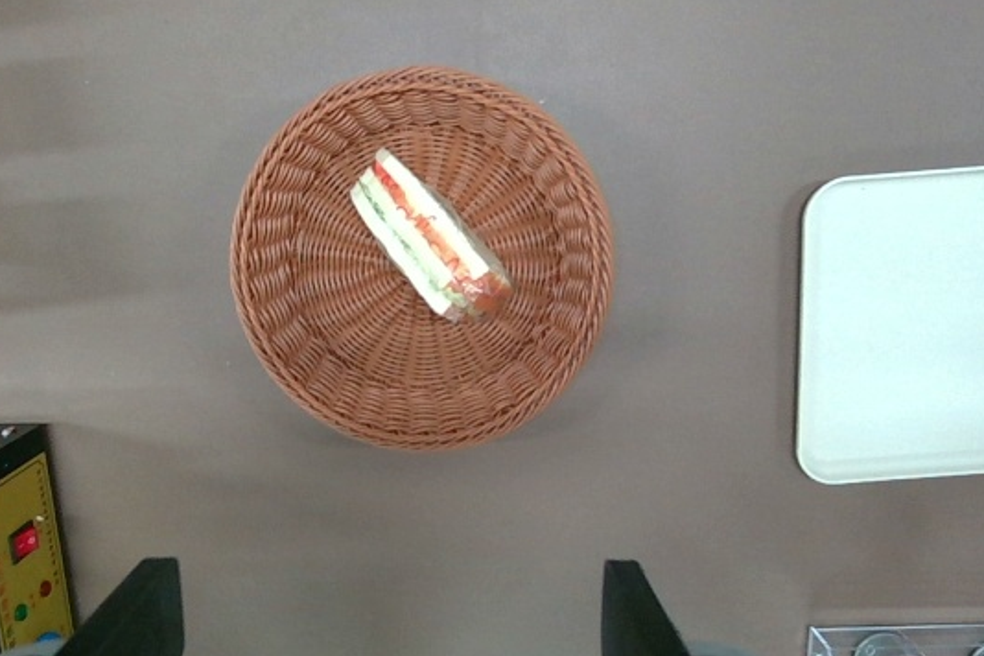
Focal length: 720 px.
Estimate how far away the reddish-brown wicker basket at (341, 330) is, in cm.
54.8
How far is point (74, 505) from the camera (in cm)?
65.6
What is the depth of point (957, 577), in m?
0.654
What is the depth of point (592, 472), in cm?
63.9
